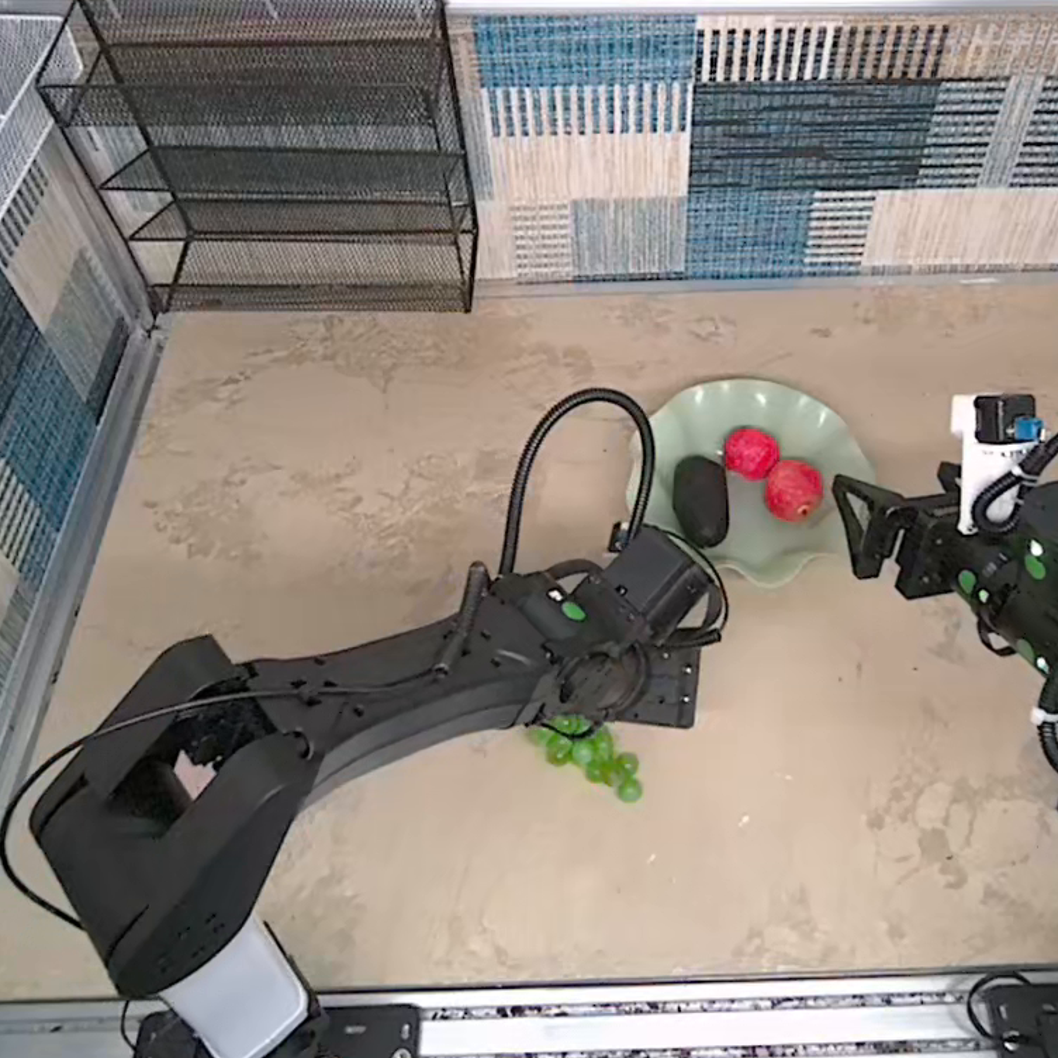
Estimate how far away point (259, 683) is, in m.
0.489
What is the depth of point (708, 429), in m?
1.060
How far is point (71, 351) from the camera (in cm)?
112.3
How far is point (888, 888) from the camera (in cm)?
82.5
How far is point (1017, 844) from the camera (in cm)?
84.7
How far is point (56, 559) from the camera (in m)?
1.072
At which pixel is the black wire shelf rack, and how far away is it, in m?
(249, 152), 1.124 m
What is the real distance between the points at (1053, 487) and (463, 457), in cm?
61.9
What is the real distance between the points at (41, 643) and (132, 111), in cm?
51.7
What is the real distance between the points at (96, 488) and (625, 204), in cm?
64.4
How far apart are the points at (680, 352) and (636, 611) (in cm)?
53.2
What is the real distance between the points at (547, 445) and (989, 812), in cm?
47.3
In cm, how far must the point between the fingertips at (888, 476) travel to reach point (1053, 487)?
18.6
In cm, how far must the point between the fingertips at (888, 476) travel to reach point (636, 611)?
24.2
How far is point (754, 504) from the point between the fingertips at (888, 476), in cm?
24.6
